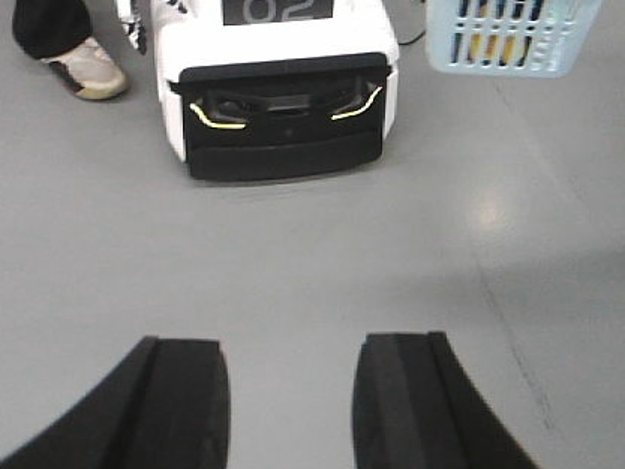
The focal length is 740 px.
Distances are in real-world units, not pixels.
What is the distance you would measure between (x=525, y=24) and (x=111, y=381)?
76.0cm

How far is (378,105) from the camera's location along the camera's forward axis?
142.3 centimetres

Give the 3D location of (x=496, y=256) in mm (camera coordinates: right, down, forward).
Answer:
(348, 42, 1407)

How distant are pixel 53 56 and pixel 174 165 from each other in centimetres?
38.9

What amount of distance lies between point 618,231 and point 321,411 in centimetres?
70.7

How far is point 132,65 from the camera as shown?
1.739m

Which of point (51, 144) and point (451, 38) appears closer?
point (451, 38)

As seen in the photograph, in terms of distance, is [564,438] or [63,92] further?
[63,92]

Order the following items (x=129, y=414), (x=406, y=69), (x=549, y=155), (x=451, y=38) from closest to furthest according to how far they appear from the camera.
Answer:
(x=129, y=414) → (x=451, y=38) → (x=549, y=155) → (x=406, y=69)

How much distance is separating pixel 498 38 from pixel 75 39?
107.9 centimetres

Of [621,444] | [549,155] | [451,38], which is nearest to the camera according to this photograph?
[451,38]

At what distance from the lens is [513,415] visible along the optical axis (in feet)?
3.939

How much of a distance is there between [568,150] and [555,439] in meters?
0.686

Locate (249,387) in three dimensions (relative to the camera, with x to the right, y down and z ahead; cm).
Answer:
(-10.1, 24.5, 120.1)

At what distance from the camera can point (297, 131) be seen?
1396 millimetres

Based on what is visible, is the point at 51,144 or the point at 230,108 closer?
the point at 230,108

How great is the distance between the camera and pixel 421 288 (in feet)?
4.427

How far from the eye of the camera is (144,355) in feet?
0.429

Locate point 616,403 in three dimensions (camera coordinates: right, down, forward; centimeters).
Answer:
(48.8, 27.1, 122.2)

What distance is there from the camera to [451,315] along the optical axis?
4.306 feet

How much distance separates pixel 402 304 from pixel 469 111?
0.582 meters

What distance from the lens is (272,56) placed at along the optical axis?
1322 millimetres

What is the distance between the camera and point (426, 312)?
131.5 centimetres
